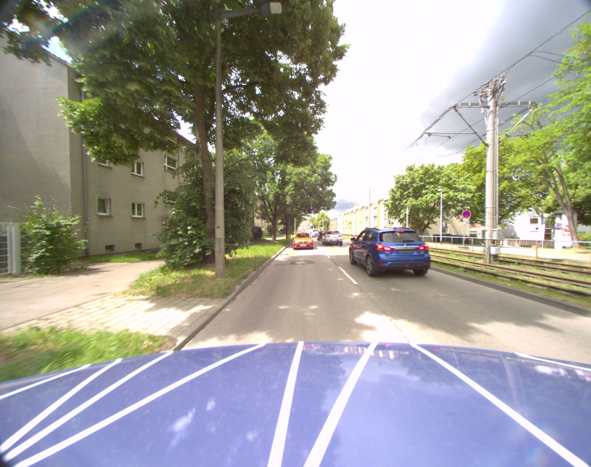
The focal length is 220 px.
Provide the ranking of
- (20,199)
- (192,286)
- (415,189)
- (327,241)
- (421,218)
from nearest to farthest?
(192,286) → (20,199) → (327,241) → (415,189) → (421,218)

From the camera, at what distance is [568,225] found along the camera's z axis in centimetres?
1708

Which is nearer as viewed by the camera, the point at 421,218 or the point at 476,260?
the point at 476,260

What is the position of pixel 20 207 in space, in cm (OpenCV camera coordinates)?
(-1346, -127, 1111)

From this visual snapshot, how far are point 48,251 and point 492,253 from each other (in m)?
16.7

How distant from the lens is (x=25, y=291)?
6.05 meters

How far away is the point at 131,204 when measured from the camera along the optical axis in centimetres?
1404

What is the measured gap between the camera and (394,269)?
568 centimetres

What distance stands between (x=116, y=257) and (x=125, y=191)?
4.00 meters

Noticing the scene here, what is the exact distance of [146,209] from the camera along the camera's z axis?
49.7 ft

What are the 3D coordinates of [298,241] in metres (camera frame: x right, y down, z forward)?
(0.32, 0.67, 17.75)

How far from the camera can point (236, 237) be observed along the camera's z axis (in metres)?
8.64

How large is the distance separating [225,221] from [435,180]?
32.7 metres

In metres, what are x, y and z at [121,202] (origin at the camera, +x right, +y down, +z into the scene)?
(-10.35, -1.87, 13.29)

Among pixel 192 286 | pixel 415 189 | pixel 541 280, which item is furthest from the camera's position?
pixel 415 189

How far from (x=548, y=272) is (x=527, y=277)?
209cm

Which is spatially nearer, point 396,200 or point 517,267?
point 517,267

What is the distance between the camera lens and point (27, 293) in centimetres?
594

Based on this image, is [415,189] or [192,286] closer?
[192,286]

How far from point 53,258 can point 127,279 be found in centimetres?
247

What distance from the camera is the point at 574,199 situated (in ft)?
68.6

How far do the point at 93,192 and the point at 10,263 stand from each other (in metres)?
5.91

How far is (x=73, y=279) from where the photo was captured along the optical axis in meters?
7.43
